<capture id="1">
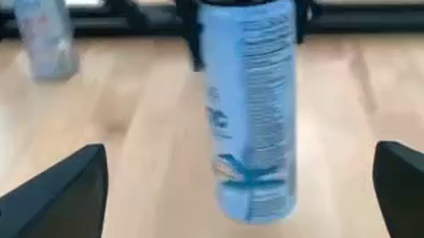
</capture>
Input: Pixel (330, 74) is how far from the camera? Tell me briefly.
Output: Close to 52.3 centimetres.
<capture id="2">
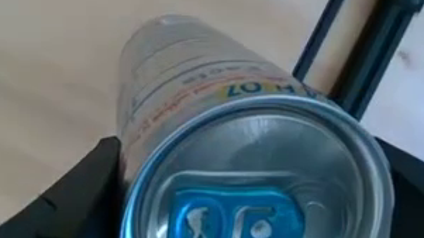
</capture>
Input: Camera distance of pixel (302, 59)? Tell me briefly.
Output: Estimated at 30.4 centimetres.
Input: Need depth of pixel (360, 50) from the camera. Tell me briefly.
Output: Approximately 33.6 centimetres.
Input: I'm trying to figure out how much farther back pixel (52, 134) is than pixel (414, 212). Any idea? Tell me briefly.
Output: Looks like 19.2 centimetres.
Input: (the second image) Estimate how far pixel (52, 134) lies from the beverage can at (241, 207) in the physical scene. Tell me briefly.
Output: Somewhere around 21.8 centimetres.
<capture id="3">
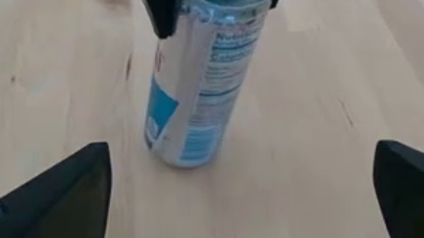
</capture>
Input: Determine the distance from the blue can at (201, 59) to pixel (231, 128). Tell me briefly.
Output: Best guess: 10.8 centimetres.
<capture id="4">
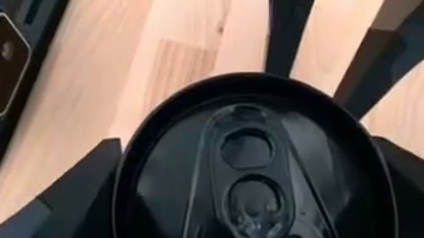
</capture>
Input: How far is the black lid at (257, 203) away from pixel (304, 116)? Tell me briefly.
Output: I get 2.1 centimetres.
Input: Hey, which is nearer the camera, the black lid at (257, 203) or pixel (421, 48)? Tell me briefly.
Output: The black lid at (257, 203), by the look of it.
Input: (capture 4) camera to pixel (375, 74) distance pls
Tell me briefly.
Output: The depth is 16.0 centimetres.
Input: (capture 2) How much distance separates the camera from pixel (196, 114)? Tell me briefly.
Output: Close to 8.1 centimetres.
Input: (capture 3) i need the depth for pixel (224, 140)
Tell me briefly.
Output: I'd estimate 32.6 centimetres.
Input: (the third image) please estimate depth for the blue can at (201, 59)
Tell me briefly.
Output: Close to 23.3 centimetres.
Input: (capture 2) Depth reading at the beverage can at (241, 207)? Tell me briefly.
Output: That's 8.3 centimetres.
